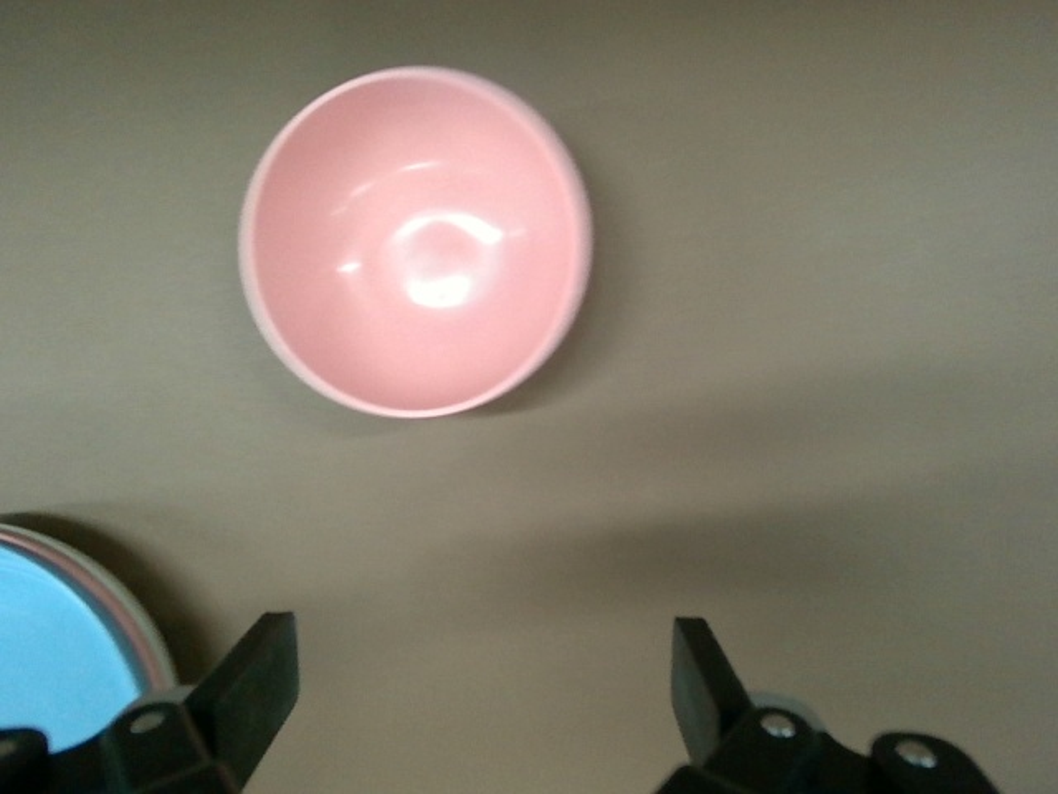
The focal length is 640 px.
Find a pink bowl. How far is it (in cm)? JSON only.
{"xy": [417, 230], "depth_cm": 29.5}
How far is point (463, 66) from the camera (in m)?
0.299
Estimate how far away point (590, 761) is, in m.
0.316
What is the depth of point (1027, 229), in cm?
29.0
